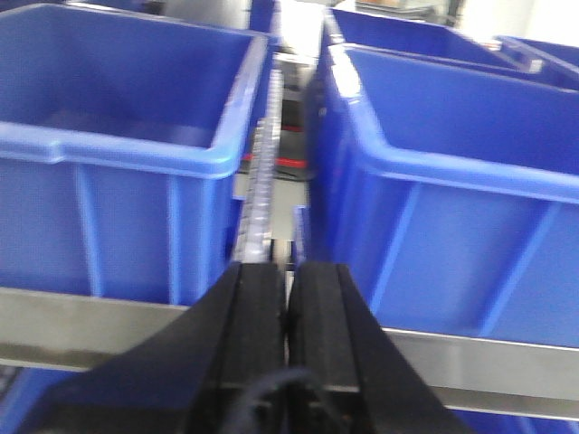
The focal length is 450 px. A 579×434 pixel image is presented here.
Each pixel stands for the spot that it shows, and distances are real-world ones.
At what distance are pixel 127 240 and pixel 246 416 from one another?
0.985 ft

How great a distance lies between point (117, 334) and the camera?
1.256 ft

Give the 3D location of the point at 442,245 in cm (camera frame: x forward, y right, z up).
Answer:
(35.7, 13.0, -3.8)

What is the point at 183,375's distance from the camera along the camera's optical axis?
6.7 centimetres

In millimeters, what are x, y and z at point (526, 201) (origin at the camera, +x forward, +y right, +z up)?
(333, 181, -3)

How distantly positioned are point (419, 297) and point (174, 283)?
0.209m

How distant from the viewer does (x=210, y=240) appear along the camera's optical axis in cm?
35.7

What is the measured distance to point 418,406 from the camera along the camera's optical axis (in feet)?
0.214

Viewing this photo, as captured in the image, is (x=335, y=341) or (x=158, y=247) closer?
(x=335, y=341)

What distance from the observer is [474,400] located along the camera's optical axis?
41.6 cm

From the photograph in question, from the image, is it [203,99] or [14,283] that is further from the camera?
[203,99]

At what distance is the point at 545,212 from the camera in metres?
0.338

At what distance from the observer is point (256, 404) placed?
0.075m

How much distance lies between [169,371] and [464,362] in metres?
0.388

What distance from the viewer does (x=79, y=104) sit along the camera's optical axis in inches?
28.51

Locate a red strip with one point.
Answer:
[287,163]

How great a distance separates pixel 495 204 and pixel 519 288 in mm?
97

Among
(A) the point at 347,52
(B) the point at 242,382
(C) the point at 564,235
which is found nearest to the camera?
(B) the point at 242,382
